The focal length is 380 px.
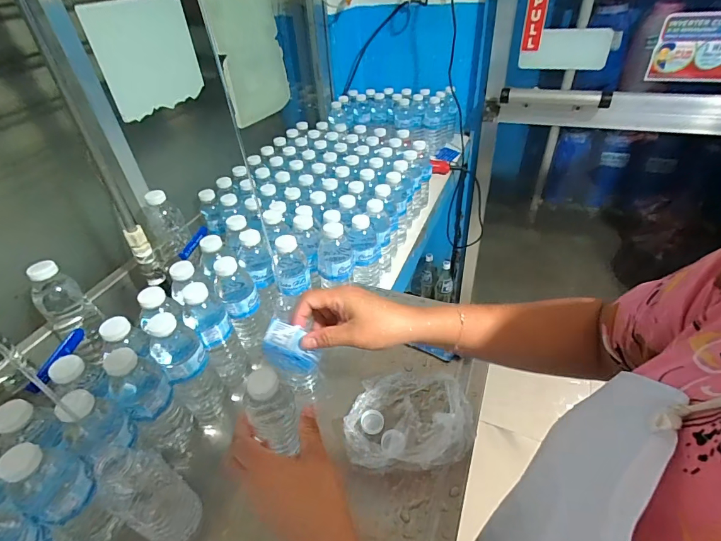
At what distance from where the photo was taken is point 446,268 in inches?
66.52

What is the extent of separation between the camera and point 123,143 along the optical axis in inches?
25.52

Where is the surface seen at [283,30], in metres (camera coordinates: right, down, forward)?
(-0.234, -0.726, 1.158)

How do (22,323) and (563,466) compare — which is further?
(22,323)

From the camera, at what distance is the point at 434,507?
0.44 metres

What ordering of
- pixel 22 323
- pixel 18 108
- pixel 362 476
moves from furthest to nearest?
1. pixel 18 108
2. pixel 22 323
3. pixel 362 476

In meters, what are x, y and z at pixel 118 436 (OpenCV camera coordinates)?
(-0.266, 0.181, 0.419)

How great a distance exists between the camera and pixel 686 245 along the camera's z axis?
188.3 cm

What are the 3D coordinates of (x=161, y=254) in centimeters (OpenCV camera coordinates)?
(-35.9, -2.9, 69.0)

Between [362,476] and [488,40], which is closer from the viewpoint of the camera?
[362,476]

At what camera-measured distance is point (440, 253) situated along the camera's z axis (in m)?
1.65

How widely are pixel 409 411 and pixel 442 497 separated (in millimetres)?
115

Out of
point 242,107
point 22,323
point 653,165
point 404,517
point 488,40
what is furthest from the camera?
point 653,165

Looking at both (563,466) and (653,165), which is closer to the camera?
(563,466)

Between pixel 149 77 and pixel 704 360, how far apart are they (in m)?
0.83

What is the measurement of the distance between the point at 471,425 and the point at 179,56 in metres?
0.79

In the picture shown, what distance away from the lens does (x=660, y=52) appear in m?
0.99

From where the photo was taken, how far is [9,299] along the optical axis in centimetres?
59.4

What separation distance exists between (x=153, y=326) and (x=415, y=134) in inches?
38.59

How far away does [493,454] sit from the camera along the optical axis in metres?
1.35

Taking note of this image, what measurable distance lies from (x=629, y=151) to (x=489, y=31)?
127.4 centimetres

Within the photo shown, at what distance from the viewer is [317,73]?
123.9cm

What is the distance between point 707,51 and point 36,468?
151.8 cm
